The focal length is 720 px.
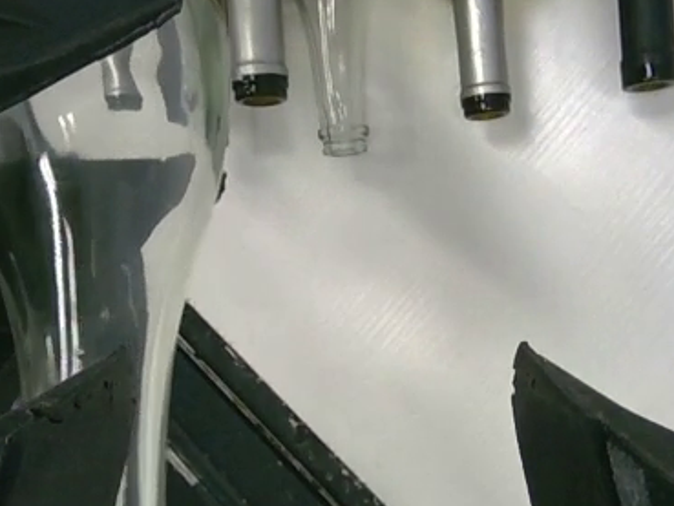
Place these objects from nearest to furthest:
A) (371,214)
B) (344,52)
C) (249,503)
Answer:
(344,52)
(371,214)
(249,503)

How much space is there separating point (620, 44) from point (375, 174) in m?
0.170

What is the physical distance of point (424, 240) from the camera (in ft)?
1.544

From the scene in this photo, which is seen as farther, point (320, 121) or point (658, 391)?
point (320, 121)

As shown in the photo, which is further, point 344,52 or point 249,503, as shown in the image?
point 249,503

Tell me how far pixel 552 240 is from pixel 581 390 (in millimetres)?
334

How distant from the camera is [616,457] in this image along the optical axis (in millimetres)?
89

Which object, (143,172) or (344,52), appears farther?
(344,52)

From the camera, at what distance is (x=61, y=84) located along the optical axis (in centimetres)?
19.4

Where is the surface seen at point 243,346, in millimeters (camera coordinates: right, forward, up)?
(-68, 526, -68)

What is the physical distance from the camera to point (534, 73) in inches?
17.44

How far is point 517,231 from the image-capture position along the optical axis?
44.6cm

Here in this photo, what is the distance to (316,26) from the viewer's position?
45.0cm

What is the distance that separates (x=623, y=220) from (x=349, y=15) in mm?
209

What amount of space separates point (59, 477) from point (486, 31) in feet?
1.173

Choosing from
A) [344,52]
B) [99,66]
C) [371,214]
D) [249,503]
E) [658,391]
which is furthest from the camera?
[249,503]

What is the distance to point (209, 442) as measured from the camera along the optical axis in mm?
540

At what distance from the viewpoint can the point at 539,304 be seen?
44.0cm

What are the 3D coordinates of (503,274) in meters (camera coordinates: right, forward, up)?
(0.105, 0.450, -0.014)

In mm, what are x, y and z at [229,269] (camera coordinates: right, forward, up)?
(-79, 532, -12)

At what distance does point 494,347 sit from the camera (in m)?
0.452

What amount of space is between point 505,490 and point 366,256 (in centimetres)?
17.6

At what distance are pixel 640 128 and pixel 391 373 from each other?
21.8 centimetres
